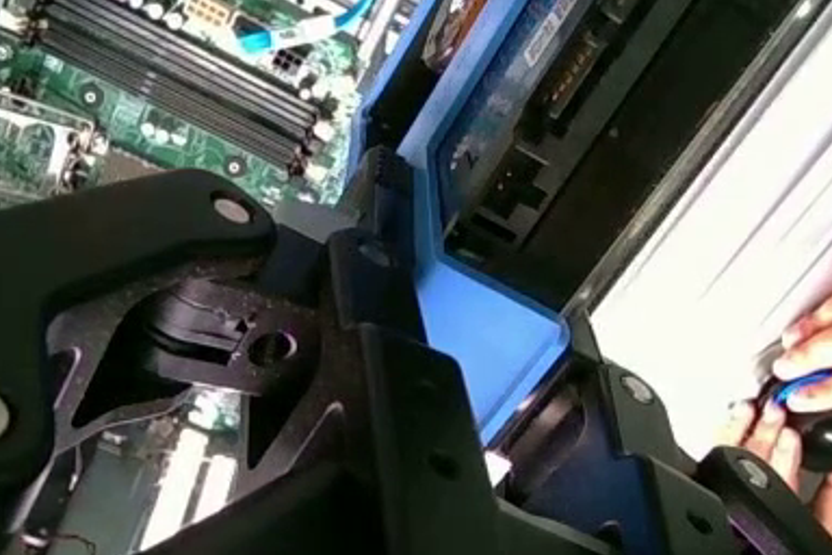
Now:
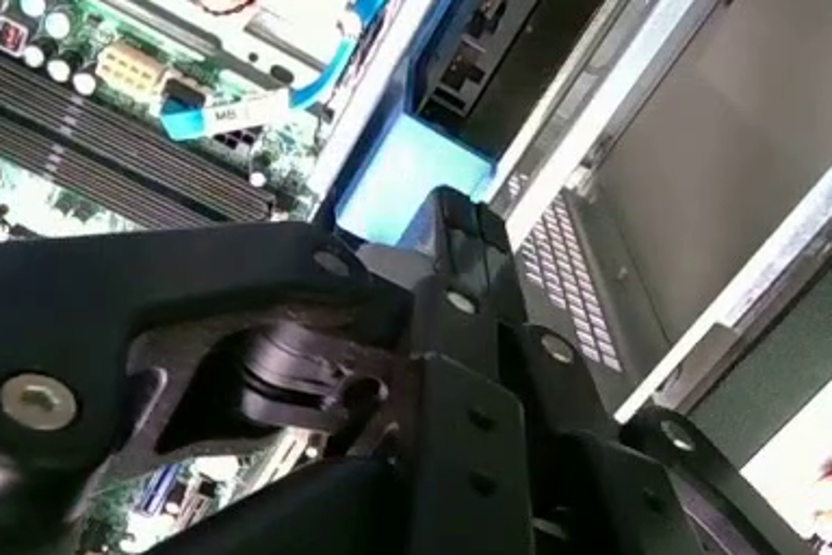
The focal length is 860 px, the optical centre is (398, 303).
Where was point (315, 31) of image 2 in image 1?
out of view
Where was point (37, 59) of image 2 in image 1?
[138, 3]
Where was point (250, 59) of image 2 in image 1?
[298, 2]
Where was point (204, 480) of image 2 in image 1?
hidden
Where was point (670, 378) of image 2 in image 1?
hidden
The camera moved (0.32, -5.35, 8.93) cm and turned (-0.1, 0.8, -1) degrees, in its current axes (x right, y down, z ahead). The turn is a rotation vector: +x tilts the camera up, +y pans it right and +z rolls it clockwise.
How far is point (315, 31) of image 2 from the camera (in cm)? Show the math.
In image 1: out of view, so can't triangulate
Depth ≈ 29.9 cm
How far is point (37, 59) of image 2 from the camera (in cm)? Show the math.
In image 1: (138, 3)
Lens distortion: small
Without the rotation = (138, 3) rotated by (0.1, -0.8, 1) degrees = (130, -5)
Shift in x = 130 − 37 = 93 px
Pixels from centre = 130 − 398 = -268 px
Depth = (focal length × move right − pixels from centre × move ahead) ÷ shift = (860 × 0.32 − (-268) × 8.93) ÷ 93 = (275.2 − (-2393.24)) ÷ 93 = 2668.44 ÷ 93 = 28.7 cm
